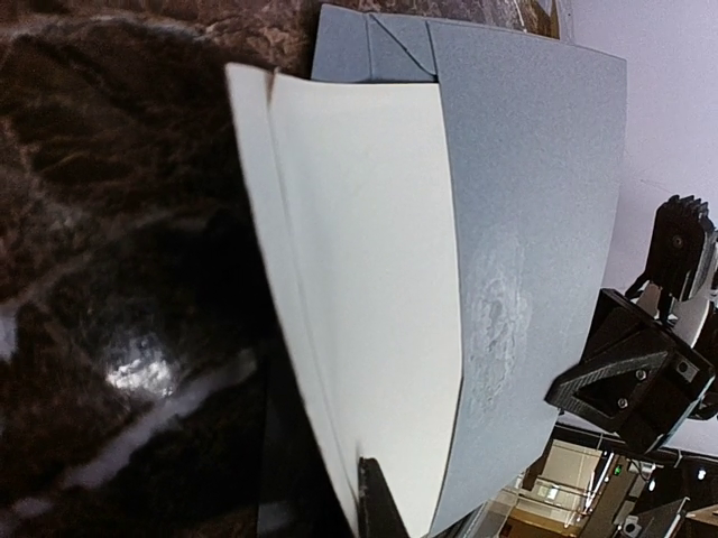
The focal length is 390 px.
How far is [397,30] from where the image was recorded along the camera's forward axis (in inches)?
2.87

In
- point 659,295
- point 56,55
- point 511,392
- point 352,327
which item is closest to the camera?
point 56,55

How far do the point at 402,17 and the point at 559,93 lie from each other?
0.206ft

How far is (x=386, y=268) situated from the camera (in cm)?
8.4

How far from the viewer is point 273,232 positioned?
0.062 m

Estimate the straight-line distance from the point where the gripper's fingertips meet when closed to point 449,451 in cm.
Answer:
5.5

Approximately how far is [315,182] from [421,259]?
35 millimetres

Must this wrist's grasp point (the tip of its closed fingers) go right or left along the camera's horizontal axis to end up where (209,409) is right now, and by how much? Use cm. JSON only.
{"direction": "left", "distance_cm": 2.6}

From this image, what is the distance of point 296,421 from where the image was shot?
7.7cm

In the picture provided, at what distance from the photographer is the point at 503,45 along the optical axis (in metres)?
0.088

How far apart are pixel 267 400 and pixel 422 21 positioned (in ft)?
0.291

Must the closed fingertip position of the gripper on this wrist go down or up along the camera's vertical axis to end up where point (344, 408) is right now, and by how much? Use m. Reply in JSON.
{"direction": "up", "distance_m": 0.022}

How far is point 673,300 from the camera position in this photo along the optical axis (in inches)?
6.59

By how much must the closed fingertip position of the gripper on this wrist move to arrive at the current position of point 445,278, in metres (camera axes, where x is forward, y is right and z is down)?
(0.005, 0.023, -0.052)

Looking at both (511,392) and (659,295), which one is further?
(659,295)

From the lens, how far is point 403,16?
7.3 centimetres

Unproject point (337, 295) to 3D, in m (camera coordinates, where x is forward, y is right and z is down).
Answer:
(0.076, -0.002, 0.005)

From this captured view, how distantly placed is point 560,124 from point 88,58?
126 millimetres

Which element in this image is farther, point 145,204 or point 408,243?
point 408,243

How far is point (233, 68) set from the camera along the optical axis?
2.04 inches

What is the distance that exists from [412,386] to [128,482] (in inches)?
2.99

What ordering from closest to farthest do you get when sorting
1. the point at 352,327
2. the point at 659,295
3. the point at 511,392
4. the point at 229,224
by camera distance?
the point at 229,224 → the point at 352,327 → the point at 511,392 → the point at 659,295

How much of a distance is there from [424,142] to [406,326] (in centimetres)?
4.4

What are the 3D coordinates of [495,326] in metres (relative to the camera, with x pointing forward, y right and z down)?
(0.121, 0.048, 0.019)

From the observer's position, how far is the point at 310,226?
0.067 m

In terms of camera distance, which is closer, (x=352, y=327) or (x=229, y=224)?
(x=229, y=224)

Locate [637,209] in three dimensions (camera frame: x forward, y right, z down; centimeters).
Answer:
(57.8, 54.2, -11.6)
